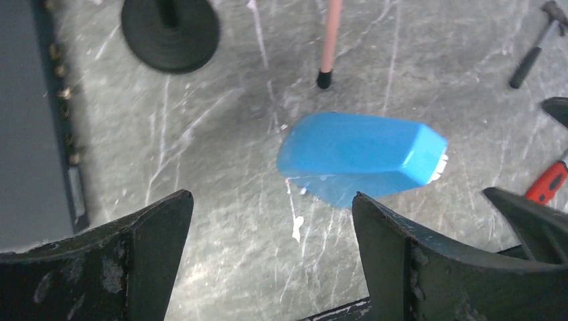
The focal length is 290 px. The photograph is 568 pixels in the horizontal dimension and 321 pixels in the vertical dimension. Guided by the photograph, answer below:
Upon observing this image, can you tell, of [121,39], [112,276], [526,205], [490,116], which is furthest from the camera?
[490,116]

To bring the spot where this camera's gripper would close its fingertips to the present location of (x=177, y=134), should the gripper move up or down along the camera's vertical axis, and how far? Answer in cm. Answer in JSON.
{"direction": "up", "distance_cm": 5.1}

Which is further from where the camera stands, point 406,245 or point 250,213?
point 250,213

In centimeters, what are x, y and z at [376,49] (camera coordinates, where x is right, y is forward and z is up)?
(13.3, 41.2, 16.2)

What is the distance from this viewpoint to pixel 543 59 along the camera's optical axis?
49.1 cm

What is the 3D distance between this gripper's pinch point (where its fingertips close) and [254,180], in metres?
0.220

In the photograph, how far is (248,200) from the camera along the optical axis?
366 mm

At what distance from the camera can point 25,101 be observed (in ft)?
0.889

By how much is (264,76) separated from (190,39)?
0.318ft

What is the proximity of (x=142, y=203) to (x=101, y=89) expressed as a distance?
0.451 ft

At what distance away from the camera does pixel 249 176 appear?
36.6 centimetres

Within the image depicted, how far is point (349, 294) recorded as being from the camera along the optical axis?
399 mm

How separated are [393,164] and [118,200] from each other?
0.298 meters

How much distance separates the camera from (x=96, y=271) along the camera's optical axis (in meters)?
0.073

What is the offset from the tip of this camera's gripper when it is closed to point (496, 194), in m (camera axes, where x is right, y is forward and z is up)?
(0.156, 0.052, -0.005)

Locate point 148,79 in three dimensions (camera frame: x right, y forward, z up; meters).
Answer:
(-0.158, 0.337, 0.097)

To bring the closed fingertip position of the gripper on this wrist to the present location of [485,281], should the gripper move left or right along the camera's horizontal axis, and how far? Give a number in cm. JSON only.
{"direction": "right", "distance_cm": 4.2}

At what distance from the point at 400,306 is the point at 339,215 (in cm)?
31.3

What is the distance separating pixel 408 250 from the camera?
8.3 centimetres

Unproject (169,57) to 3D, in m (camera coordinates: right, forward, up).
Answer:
(-0.130, 0.328, 0.120)

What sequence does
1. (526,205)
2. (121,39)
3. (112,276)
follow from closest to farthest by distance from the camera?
1. (112,276)
2. (526,205)
3. (121,39)

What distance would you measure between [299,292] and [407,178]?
25.1cm

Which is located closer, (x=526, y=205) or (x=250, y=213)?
(x=526, y=205)

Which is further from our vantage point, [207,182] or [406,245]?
[207,182]

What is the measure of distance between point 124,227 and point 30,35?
0.976ft

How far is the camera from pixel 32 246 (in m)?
0.272

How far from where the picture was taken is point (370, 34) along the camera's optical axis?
410 mm
